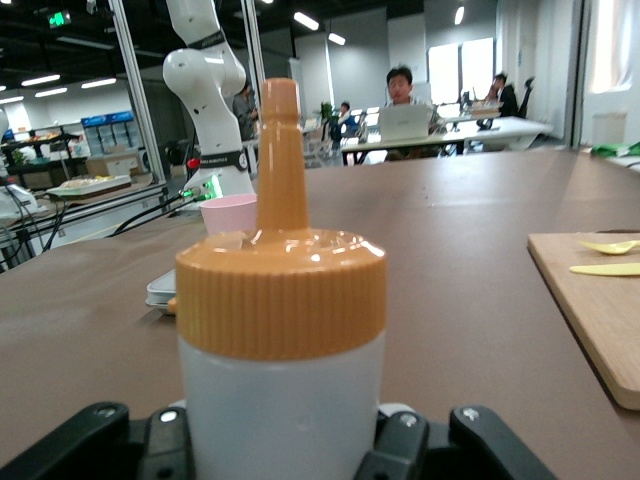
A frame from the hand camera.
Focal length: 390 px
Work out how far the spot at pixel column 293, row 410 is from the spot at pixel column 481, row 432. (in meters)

0.048 m.

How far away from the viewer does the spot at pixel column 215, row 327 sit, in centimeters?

8.2 cm.

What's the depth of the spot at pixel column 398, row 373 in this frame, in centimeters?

31.7 cm.

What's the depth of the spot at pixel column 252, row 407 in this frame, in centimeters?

8.3 cm.

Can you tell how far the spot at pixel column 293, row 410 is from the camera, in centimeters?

8.3 cm.

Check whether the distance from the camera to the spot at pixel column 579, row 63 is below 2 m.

Yes.

